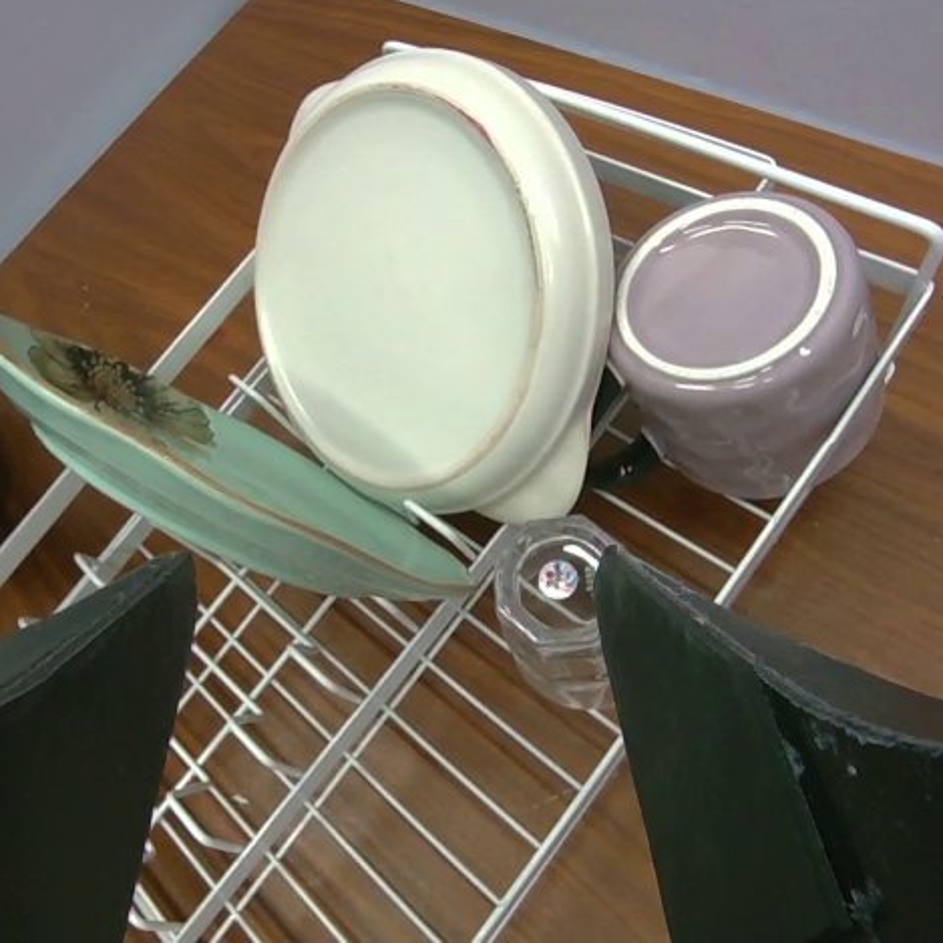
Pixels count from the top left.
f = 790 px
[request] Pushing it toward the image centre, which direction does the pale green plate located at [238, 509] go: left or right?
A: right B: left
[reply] A
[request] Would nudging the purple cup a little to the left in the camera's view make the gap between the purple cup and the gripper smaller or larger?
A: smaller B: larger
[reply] A
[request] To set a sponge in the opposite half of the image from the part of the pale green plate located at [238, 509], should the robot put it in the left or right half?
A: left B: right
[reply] B
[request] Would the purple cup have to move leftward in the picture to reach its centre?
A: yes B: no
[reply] A
